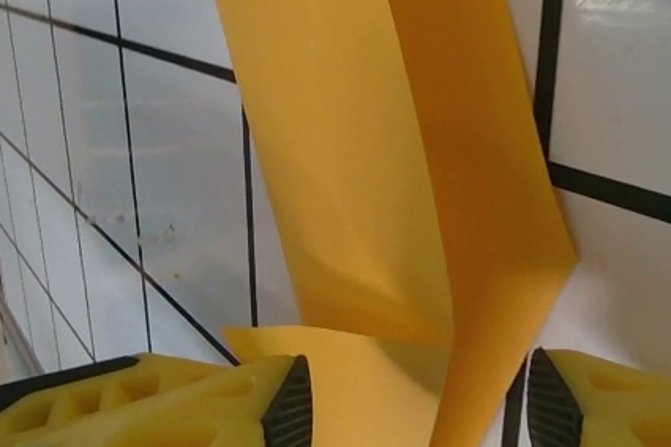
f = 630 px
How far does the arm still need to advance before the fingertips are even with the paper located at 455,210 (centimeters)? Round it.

3 centimeters

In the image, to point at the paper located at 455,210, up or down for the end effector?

up

